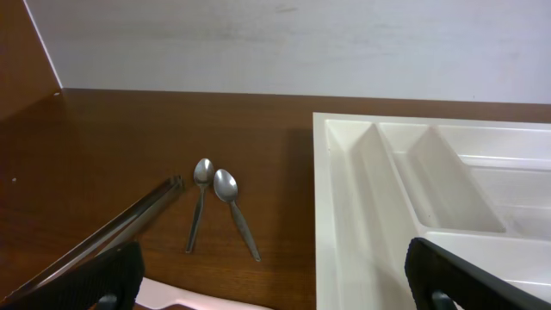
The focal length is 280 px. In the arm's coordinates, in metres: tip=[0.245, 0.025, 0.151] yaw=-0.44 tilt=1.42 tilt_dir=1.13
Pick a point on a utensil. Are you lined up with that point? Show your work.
Utensil: pixel (159, 295)
Spot straight below the gripper: below the picture
Error right in the picture ≈ -0.101 m
Error up in the picture ≈ 0.073 m
Picture right, in the arm's axes = (cos(yaw), sin(yaw)) = (cos(-0.44), sin(-0.44)) = (0.905, -0.426)
Picture up, in the arm's axes = (-sin(yaw), cos(yaw)) = (0.426, 0.905)
Move = error right · picture right + error up · picture up = -0.101 · (0.905, -0.426) + 0.073 · (0.426, 0.905) = (-0.060, 0.109) m
New position = tip + move = (0.245, 0.025) + (-0.060, 0.109) = (0.185, 0.134) m
Distance to move = √((-0.060)² + 0.109²) = 0.124 m
Lined up (within 0.02 m)? 0.124 ≥ 0.02, so no
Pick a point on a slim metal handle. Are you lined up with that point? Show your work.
Slim metal handle: pixel (239, 220)
Spot straight below the gripper: below the picture
Error right in the picture ≈ -0.040 m
Error up in the picture ≈ 0.164 m
Picture right, in the arm's axes = (cos(yaw), sin(yaw)) = (cos(-0.44), sin(-0.44)) = (0.905, -0.426)
Picture up, in the arm's axes = (-sin(yaw), cos(yaw)) = (0.426, 0.905)
Move = error right · picture right + error up · picture up = -0.040 · (0.905, -0.426) + 0.164 · (0.426, 0.905) = (0.034, 0.165) m
New position = tip + move = (0.245, 0.025) + (0.034, 0.165) = (0.279, 0.190) m
Distance to move = √(0.034² + 0.165²) = 0.168 m
Lined up (within 0.02 m)? 0.168 ≥ 0.02, so no
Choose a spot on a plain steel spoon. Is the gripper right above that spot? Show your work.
Plain steel spoon: pixel (225, 181)
Spot straight below the gripper: below the picture
Error right in the picture ≈ -0.062 m
Error up in the picture ≈ 0.209 m
Picture right, in the arm's axes = (cos(yaw), sin(yaw)) = (cos(-0.44), sin(-0.44)) = (0.905, -0.426)
Picture up, in the arm's axes = (-sin(yaw), cos(yaw)) = (0.426, 0.905)
Move = error right · picture right + error up · picture up = -0.062 · (0.905, -0.426) + 0.209 · (0.426, 0.905) = (0.033, 0.216) m
New position = tip + move = (0.245, 0.025) + (0.033, 0.216) = (0.278, 0.241) m
Distance to move = √(0.033² + 0.216²) = 0.219 m
Lined up (within 0.02 m)? 0.219 ≥ 0.02, so no
